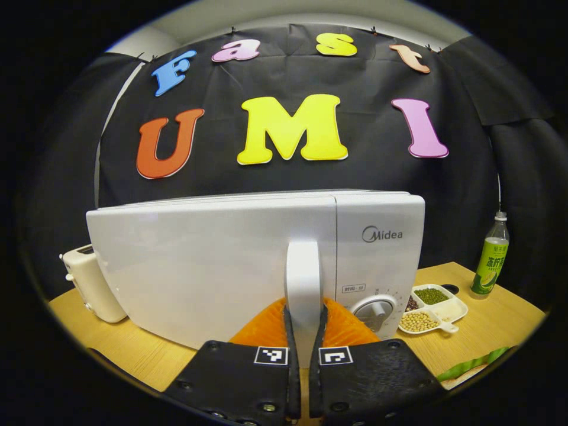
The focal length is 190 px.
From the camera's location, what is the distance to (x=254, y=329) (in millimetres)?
90

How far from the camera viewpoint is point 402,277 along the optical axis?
125 mm

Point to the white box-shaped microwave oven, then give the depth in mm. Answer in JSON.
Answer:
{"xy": [226, 261], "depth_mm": 134}

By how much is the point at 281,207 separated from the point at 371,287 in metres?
0.10

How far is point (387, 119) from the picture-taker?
49.4 centimetres

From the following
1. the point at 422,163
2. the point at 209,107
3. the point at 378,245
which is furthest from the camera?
the point at 209,107

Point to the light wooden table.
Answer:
[492, 322]

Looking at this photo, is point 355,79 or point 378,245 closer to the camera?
point 378,245

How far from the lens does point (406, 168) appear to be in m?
0.49

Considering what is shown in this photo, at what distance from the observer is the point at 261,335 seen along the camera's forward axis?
0.276 feet

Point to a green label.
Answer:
(489, 262)

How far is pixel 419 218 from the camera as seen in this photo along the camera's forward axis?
0.386ft

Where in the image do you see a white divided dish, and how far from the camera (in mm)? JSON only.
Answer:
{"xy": [434, 305], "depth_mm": 221}

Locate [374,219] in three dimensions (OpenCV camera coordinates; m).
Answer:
(0.063, 0.005, 0.121)

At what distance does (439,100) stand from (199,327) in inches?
40.02

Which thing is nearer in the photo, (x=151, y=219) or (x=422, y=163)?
(x=151, y=219)

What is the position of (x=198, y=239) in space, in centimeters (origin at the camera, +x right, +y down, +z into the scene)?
(-6.6, 2.2, 13.4)

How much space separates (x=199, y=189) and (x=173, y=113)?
39.4cm

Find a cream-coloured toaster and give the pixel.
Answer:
(90, 284)

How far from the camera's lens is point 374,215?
12.1 cm

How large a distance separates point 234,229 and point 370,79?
0.78 metres

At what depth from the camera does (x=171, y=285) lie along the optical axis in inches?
5.62
